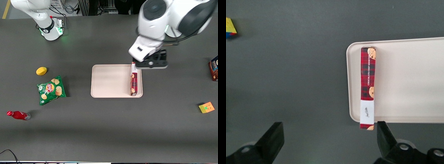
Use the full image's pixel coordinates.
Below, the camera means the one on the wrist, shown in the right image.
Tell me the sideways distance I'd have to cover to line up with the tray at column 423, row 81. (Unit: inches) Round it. 10 inches right
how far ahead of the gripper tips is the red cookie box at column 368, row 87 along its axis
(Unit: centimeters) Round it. 27 centimeters
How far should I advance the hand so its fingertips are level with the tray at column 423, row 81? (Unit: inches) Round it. 13 inches
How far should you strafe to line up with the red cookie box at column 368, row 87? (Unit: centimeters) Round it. 9 centimeters right
